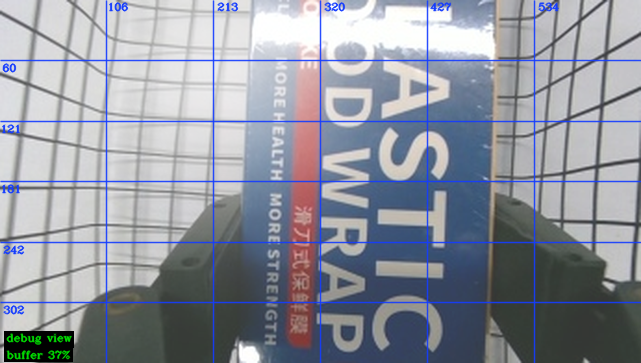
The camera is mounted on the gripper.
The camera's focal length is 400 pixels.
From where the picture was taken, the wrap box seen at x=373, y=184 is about 0.072 m away.
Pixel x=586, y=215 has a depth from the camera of 0.131 m.
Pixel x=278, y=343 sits 0.073 m from the camera.
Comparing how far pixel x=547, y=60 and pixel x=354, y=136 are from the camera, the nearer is pixel x=354, y=136.
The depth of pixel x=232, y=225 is 0.077 m.
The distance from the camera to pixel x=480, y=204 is 0.070 m.
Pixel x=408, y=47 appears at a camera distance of 0.072 m.
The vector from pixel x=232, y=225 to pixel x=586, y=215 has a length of 0.118 m.
